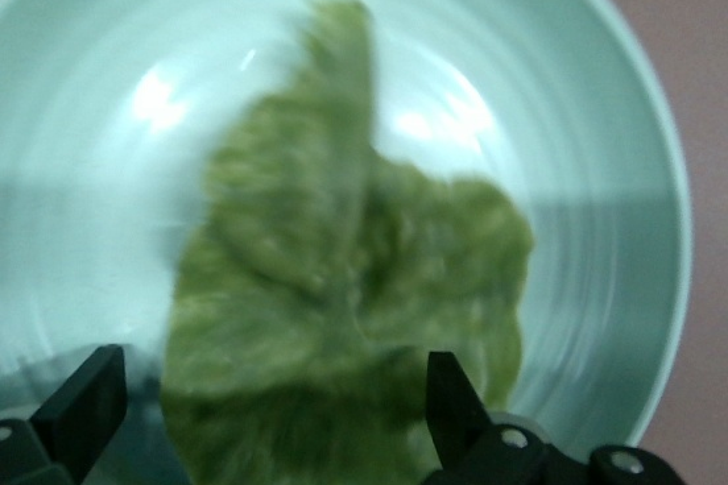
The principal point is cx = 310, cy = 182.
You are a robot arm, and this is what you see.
Relative to the gripper's fingertips, what are the x, y and z of the leaf? Camera axes x right, y down, z forward; units mm.
(20, -23, -20)

